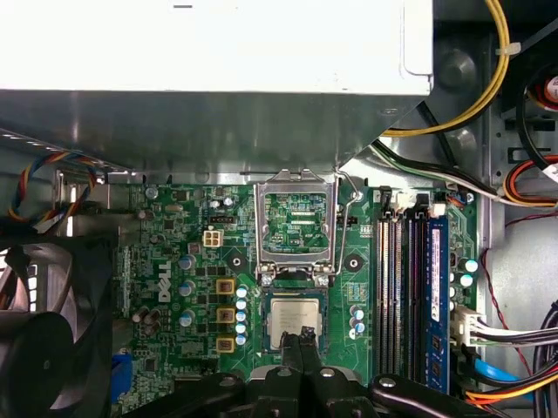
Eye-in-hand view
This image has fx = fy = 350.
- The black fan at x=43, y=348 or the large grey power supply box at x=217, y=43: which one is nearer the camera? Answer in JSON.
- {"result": "large grey power supply box"}
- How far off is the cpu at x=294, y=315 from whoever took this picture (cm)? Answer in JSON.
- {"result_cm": 22}
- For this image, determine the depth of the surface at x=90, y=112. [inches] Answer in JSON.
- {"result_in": 4}
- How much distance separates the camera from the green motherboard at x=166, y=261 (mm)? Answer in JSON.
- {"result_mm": 223}
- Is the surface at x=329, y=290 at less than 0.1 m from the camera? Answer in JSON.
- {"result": false}
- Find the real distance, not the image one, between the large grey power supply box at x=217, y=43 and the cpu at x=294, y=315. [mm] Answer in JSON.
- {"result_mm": 172}
